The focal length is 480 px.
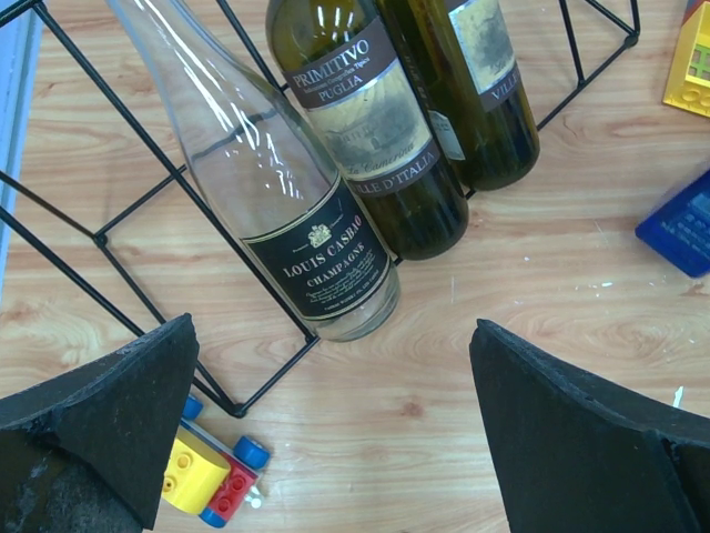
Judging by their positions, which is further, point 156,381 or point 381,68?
point 381,68

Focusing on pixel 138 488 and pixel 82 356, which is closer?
pixel 138 488

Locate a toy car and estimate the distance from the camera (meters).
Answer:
[208,472], 0.288 meters

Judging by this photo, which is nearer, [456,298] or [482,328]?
[482,328]

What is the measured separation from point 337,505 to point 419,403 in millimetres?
99

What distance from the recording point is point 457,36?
315 mm

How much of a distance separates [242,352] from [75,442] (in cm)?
31.8

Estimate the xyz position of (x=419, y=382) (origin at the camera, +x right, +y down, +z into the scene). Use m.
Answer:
(0.052, 0.093, 0.387)

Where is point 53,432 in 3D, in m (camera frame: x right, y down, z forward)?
(-0.046, 0.025, 0.071)

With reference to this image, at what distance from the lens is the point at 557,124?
0.456 m

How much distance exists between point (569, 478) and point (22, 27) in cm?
64.9

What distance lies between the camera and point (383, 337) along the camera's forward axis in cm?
39.7

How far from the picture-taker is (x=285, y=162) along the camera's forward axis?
27.8cm

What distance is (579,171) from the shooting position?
44.3 cm

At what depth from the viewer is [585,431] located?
0.274 ft

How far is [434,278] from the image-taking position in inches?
16.21

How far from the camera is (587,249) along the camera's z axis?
1.385 feet

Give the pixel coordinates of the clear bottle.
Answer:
[291,200]

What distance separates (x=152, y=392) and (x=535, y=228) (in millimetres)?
382
